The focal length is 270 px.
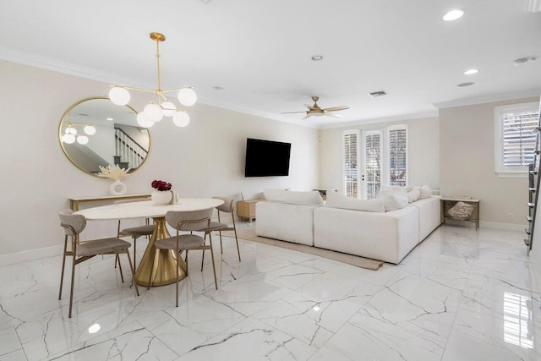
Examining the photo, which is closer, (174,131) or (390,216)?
(390,216)

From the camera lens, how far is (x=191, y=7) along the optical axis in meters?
2.39

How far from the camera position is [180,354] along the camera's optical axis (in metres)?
1.71

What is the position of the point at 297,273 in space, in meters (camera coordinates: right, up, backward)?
(0.31, -1.03, -3.03)

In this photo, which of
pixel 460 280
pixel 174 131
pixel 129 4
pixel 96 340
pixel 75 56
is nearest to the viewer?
pixel 96 340

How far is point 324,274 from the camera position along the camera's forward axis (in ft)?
9.81

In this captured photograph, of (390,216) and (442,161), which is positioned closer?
(390,216)

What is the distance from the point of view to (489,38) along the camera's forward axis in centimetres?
297

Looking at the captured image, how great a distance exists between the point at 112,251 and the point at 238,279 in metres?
1.24

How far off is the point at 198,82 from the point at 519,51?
437 cm

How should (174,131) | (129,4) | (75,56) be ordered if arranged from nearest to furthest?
(129,4) → (75,56) → (174,131)

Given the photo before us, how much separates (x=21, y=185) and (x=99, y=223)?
1.03 meters

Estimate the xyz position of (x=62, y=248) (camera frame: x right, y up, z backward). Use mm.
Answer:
(-2837, -921, -3707)

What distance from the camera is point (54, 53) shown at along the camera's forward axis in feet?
11.0

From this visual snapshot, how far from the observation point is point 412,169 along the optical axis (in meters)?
7.21

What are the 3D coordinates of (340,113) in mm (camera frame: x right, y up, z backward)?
(1795, 1719, -7008)

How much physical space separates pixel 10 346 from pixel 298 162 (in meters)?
6.94

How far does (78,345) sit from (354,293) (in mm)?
2172

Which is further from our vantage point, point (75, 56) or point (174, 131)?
point (174, 131)

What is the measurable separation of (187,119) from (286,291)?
2189mm

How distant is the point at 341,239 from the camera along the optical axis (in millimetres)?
3646

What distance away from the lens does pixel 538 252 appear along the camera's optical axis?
114 inches

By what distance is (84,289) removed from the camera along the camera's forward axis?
8.77 feet
